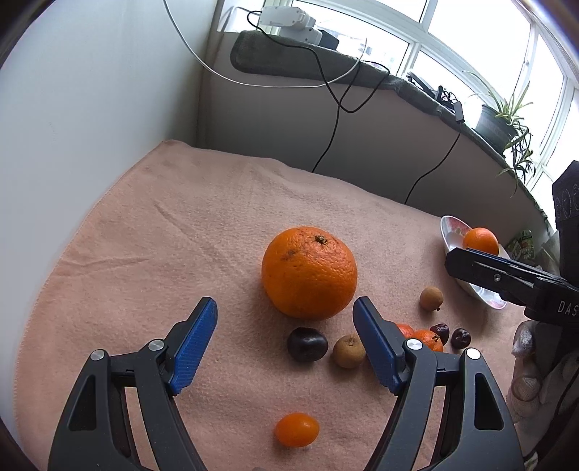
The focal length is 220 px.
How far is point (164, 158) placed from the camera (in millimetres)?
251

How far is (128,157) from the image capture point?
0.207m

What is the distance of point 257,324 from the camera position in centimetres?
15.2

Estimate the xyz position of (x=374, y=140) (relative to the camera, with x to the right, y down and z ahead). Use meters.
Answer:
(0.181, -0.202, 0.392)

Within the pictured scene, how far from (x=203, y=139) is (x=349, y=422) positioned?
0.514 meters

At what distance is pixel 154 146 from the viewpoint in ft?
0.862

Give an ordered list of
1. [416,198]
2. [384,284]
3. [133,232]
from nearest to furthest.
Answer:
[133,232], [384,284], [416,198]

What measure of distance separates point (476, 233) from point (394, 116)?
26.7 centimetres

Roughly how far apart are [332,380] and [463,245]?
309mm

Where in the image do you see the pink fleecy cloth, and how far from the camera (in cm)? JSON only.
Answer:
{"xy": [181, 225], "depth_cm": 19.4}

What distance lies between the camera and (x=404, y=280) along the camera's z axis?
21.9cm

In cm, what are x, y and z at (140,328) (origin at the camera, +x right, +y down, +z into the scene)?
(-10.1, 6.1, 12.3)

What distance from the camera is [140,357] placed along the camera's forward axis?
62mm

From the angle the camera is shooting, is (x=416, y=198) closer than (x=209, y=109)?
No

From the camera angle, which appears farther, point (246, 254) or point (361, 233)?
point (361, 233)

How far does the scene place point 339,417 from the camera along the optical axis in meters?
0.115

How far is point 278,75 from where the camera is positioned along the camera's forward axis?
1.056 ft

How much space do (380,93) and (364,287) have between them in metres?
0.359

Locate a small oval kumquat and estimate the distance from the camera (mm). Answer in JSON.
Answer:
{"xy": [297, 429], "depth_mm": 90}
